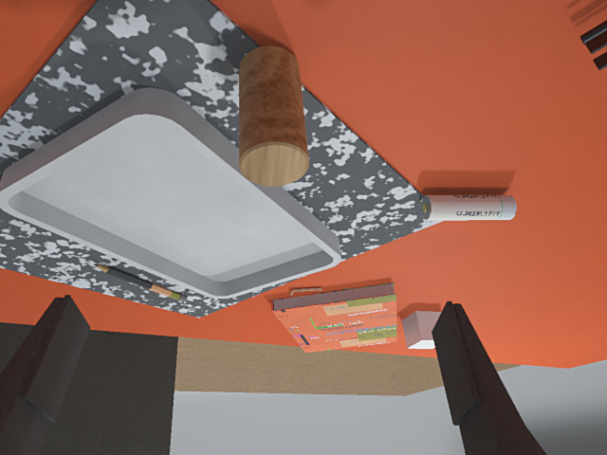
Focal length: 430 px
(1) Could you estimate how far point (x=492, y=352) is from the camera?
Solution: 79.2 centimetres
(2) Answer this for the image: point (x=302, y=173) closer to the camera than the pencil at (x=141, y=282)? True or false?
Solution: True
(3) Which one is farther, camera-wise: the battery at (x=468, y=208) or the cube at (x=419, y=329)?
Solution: The cube
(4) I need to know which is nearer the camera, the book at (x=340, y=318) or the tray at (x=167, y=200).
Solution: The tray
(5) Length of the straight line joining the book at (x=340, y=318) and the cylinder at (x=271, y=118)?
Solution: 37.3 centimetres
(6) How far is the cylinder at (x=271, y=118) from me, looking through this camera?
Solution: 17.2 centimetres
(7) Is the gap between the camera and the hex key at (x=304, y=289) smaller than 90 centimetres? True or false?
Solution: True
